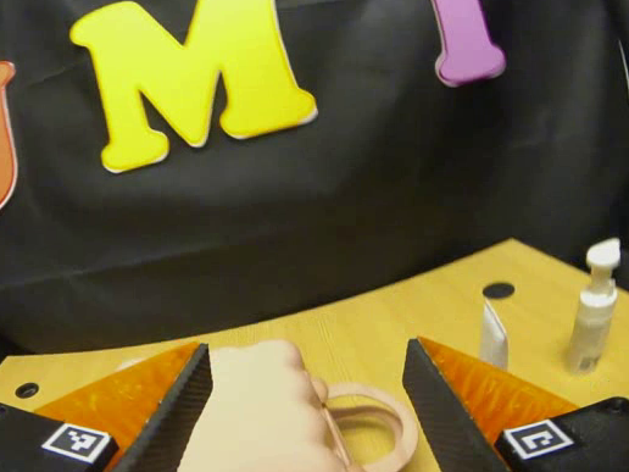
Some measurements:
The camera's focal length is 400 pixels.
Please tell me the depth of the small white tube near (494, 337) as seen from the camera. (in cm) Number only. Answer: 28.9
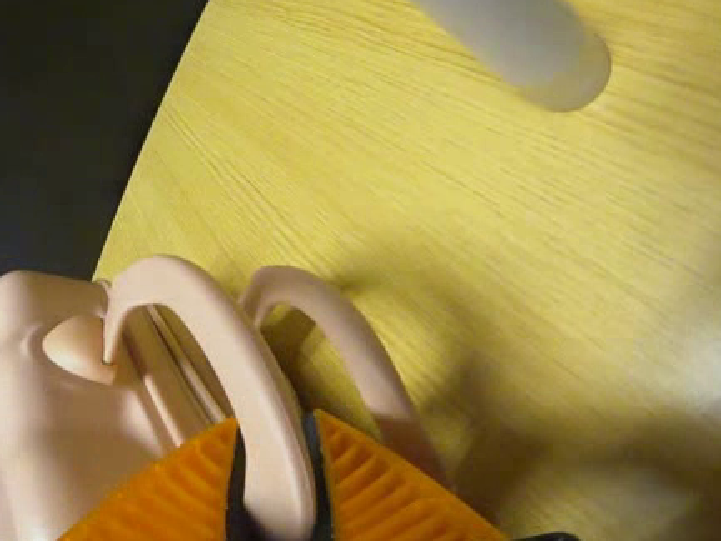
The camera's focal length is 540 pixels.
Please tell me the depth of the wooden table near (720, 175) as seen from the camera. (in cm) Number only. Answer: 14.0
